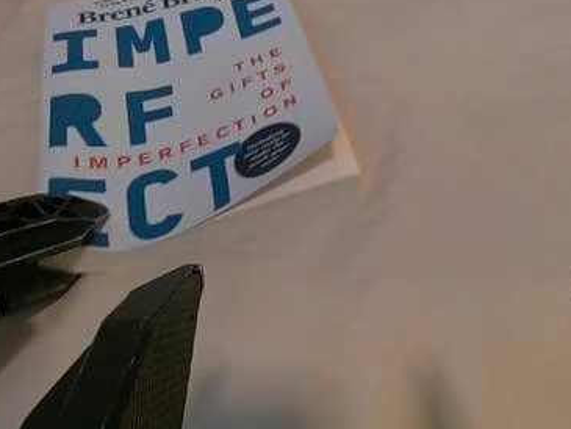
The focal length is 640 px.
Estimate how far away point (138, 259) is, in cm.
25.0
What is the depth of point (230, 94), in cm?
30.3
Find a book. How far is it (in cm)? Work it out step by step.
Position in the image: (186, 97)
Edges: (43, 144), (311, 53)
Apparent span = √((311 - 43)² + (144 - 53)²) = 283 px
Actual span ≈ 13.5 cm
Depth = focal length × actual span / apparent span = 640 × 13.5 / 283 = 30.5 cm
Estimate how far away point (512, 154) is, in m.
0.27
